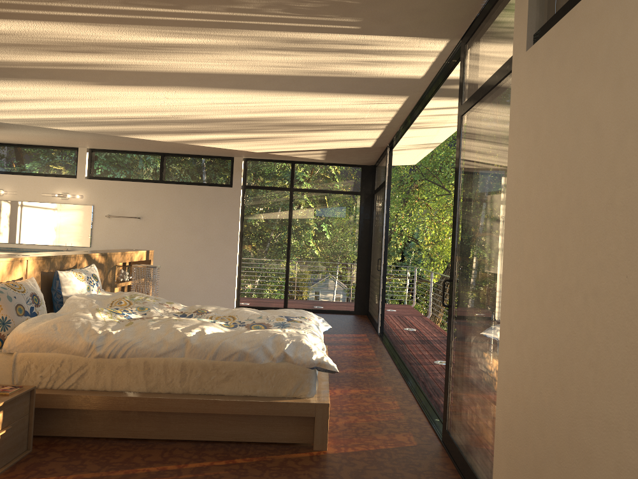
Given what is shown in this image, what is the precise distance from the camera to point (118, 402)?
3.24 m

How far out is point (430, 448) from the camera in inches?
130

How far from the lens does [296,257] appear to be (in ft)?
30.6

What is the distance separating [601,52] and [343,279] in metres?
7.90

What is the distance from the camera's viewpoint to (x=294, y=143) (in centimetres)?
660

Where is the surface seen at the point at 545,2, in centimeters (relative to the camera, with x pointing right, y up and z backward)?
(86, 90, -207)

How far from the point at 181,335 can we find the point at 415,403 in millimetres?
1867

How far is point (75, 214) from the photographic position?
364 inches

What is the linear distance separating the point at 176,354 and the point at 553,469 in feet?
7.41

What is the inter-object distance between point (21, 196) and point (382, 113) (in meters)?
6.62

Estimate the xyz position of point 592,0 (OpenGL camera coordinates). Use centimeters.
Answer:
(81, 71, -161)

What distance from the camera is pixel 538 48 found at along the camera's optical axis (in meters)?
2.02

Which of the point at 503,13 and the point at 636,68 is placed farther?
the point at 503,13

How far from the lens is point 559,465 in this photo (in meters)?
1.68

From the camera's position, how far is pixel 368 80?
4.16m

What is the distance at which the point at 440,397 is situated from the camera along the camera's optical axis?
439 cm

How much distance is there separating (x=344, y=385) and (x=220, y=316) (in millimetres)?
1201

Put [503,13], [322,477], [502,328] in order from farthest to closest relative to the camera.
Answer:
[322,477] > [503,13] > [502,328]

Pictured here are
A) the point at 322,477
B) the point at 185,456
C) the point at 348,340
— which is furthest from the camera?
the point at 348,340

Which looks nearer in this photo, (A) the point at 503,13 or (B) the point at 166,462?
(A) the point at 503,13

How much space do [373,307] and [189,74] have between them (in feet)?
17.2

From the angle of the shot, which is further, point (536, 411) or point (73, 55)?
point (73, 55)

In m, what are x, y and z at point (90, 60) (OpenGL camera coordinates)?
(-1.29, 1.01, -3.28)
